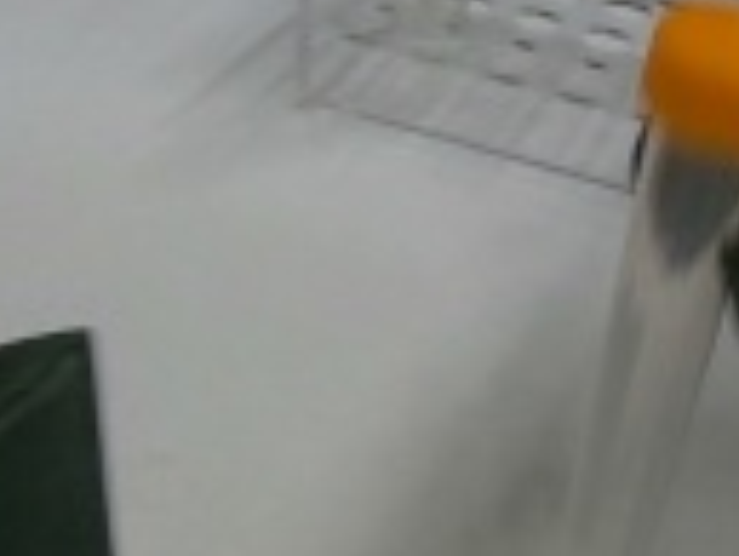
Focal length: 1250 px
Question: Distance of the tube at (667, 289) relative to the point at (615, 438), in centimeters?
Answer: Approximately 3.0 cm.

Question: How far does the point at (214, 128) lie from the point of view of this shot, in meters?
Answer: Depth: 0.403 m.

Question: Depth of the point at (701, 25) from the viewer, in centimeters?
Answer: Looks like 15.1 cm.

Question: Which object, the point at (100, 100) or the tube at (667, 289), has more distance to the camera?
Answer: Probably the point at (100, 100).

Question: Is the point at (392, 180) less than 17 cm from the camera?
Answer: No.

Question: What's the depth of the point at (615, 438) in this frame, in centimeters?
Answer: Close to 19.0 cm.

